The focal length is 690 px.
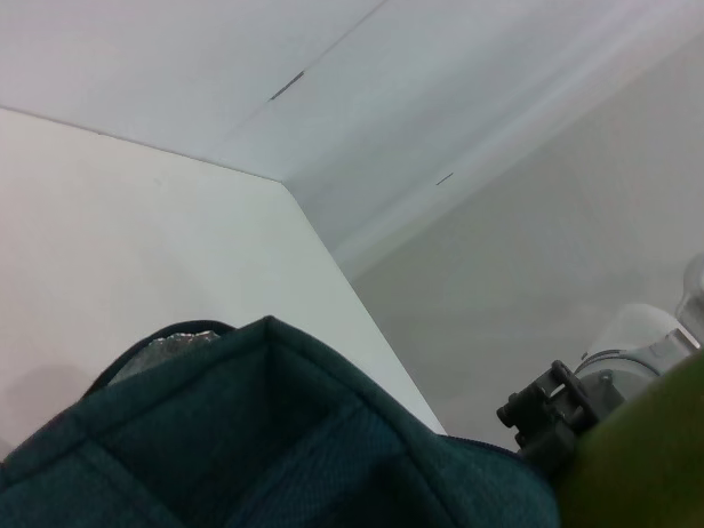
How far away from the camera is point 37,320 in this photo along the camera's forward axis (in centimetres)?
41.0

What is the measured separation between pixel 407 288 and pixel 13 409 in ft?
4.94

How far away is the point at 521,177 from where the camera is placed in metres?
1.73

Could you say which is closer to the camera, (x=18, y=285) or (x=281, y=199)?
(x=18, y=285)

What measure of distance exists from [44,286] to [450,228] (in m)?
1.43

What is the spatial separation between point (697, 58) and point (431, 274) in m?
0.79

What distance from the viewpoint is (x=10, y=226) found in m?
0.44

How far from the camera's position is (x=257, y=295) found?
2.226ft

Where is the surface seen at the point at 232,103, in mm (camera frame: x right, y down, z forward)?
(-116, -156, 677)

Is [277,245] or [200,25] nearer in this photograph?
[200,25]

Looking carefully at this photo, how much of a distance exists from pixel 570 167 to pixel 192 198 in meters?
1.24

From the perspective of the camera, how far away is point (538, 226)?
1.73m

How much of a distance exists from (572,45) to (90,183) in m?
0.83

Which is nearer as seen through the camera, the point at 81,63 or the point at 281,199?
the point at 81,63

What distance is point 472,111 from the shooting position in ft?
3.68

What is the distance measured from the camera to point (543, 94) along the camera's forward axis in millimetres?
1276

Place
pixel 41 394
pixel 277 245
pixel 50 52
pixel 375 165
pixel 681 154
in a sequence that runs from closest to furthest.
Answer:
pixel 41 394
pixel 50 52
pixel 277 245
pixel 375 165
pixel 681 154

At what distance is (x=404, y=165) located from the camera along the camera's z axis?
3.889 ft

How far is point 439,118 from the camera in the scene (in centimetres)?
106.5

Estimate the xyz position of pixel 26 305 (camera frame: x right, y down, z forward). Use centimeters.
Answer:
(-19.1, 2.5, 41.0)

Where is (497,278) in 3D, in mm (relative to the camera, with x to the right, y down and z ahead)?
(369, 36, 1767)

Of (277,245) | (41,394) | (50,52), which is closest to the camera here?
(41,394)

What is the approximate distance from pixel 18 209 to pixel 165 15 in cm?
17.6
